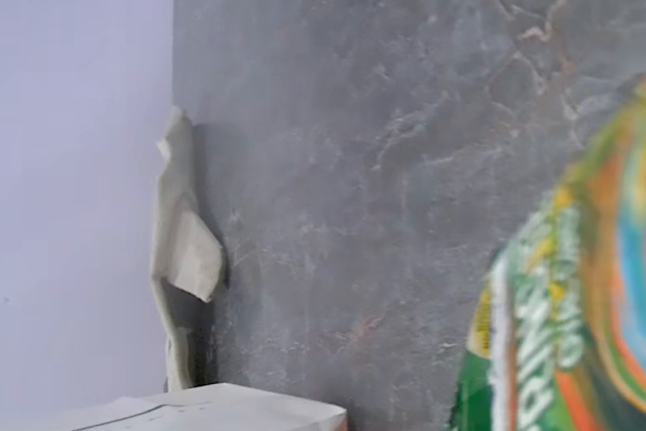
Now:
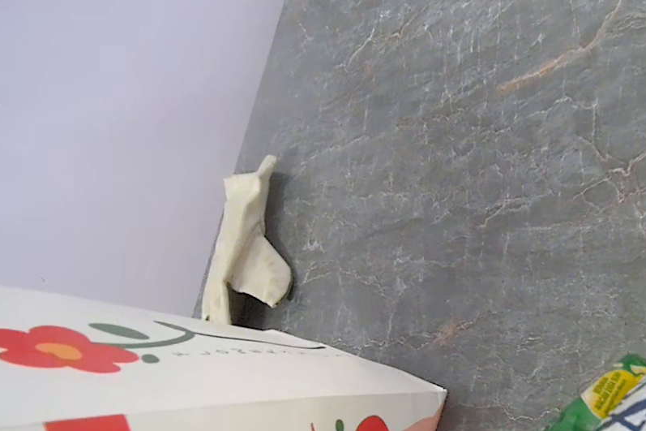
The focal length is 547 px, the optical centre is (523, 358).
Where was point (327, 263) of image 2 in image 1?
[248, 238]
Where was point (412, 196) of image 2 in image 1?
[306, 132]
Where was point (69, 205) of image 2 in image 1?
[5, 213]
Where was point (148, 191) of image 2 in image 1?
[89, 176]
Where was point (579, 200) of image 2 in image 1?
[483, 101]
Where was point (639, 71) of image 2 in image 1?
out of view
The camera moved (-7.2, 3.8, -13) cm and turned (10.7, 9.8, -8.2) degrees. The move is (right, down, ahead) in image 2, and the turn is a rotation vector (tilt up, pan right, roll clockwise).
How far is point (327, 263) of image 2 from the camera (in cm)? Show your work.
Match in image 1: (248, 238)
Lens distortion: small, but non-square pixels can throw off triangulation
Depth ~ 48.2 cm
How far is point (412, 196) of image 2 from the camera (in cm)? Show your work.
Match in image 1: (306, 132)
Lens distortion: small, but non-square pixels can throw off triangulation
Depth ~ 42.8 cm
